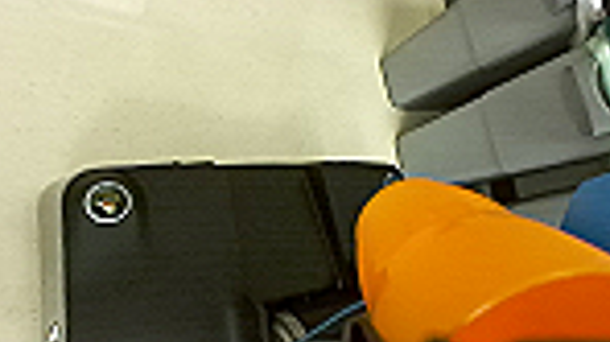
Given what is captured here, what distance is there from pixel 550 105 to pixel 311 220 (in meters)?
0.585

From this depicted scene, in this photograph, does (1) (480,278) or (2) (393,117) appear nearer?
(1) (480,278)

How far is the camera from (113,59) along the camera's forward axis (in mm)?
840

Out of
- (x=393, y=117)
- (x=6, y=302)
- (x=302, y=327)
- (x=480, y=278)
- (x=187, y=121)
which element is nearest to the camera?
(x=480, y=278)

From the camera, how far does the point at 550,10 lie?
852 millimetres

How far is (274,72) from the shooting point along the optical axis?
1041 mm

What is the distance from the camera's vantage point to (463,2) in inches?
38.51

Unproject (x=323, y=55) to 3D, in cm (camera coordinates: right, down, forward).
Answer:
(5.5, -34.4, 111.4)

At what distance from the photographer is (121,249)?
48.5cm

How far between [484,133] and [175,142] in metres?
0.751

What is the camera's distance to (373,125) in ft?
3.764

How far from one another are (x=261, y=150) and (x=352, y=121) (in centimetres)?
30.8

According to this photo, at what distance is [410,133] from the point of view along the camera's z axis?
3.765 ft

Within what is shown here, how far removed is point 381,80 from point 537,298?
1.180 m

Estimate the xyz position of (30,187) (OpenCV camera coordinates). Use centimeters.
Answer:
(-50.1, 3.0, 69.3)

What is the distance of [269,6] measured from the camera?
1.086 metres

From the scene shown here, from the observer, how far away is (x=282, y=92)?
40.88 inches

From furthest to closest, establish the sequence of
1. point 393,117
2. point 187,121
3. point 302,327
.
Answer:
point 393,117, point 187,121, point 302,327

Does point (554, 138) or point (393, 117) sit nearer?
point (554, 138)

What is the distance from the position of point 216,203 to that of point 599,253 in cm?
50.4

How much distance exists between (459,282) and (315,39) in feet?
3.585

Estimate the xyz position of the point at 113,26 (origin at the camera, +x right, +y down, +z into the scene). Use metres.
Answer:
(-0.435, -0.328, 0.859)

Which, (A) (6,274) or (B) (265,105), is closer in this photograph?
(A) (6,274)
